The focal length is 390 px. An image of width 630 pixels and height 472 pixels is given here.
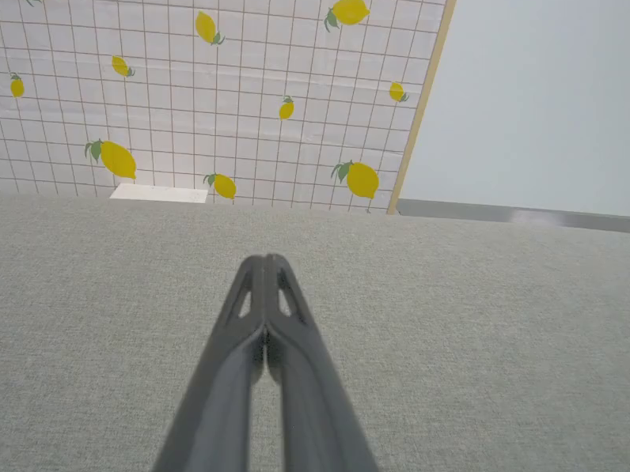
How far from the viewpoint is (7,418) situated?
18.2 cm

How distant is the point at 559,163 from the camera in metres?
1.186

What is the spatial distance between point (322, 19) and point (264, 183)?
356 mm

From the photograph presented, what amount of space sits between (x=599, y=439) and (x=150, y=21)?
0.855 metres

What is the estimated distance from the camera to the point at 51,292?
264 mm

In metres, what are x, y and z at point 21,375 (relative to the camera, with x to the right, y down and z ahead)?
(-0.172, 0.083, 0.204)

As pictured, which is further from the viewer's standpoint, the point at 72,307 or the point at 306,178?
the point at 306,178

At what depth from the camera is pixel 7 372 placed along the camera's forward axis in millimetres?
203

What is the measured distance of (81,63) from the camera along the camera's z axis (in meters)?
0.730

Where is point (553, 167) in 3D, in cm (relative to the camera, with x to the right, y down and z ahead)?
(64.8, -19.0, 118.9)

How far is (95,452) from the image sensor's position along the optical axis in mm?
179

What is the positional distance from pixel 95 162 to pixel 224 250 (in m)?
0.676

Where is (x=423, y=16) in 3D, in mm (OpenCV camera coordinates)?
(201, -418, 785)

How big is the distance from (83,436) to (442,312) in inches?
10.37

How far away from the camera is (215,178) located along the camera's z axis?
900 millimetres

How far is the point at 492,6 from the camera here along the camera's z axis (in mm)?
946

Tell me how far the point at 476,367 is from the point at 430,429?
69 millimetres

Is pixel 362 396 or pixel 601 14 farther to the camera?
pixel 601 14

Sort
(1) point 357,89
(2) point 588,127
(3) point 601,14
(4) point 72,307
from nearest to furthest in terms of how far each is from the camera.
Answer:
(4) point 72,307 < (1) point 357,89 < (3) point 601,14 < (2) point 588,127

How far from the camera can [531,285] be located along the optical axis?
0.391m

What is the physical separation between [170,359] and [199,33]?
704 mm

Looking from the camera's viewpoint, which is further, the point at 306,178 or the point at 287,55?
the point at 306,178

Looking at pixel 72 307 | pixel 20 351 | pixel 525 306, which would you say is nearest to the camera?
pixel 20 351
